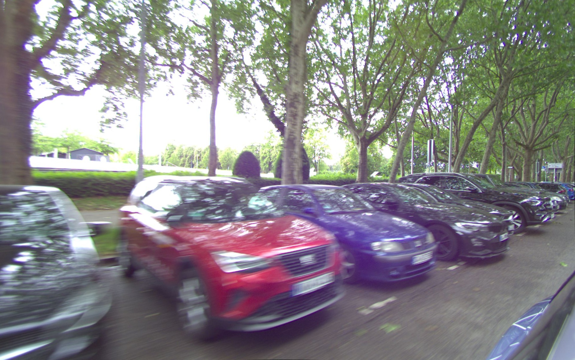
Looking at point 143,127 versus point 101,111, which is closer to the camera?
point 143,127

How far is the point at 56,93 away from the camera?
452 inches

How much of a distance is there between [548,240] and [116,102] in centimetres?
1939

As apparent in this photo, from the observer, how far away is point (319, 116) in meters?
31.6

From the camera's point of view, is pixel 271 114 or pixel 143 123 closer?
pixel 143 123

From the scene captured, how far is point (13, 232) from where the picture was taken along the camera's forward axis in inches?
131

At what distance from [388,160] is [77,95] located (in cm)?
6886

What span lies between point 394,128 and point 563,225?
25.7 m

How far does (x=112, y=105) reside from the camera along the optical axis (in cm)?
1646

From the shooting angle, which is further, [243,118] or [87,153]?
[87,153]

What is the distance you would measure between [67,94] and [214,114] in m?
6.29

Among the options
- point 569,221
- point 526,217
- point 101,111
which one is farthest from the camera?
point 101,111

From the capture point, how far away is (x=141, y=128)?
520 inches

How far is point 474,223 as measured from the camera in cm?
534

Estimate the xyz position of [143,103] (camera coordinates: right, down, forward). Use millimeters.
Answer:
(-6248, -3120, 13297)

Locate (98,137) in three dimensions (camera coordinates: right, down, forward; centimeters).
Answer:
(-3591, -718, 5757)

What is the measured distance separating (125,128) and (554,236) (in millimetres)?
19487

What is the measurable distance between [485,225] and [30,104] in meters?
14.0

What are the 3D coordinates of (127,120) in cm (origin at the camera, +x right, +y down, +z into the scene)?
(-918, -317, 1749)

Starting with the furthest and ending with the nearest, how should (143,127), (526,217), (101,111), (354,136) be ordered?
(354,136) → (101,111) → (143,127) → (526,217)

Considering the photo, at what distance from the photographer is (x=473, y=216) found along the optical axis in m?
5.44

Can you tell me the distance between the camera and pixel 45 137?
189ft

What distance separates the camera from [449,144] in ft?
125
